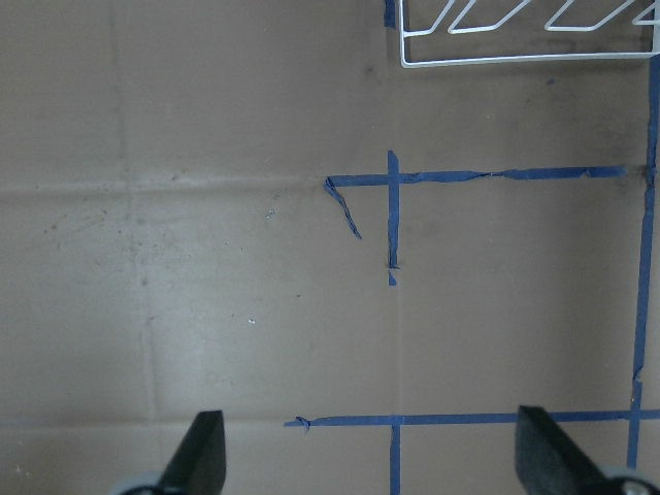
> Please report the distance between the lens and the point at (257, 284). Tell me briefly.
The point at (257, 284) has a depth from the camera of 462 mm.
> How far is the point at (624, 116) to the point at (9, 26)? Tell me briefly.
The point at (9, 26) lies at a distance from the point at (624, 116) of about 584 mm.
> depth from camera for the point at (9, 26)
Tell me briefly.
The estimated depth of the point at (9, 26) from the camera is 452 mm.
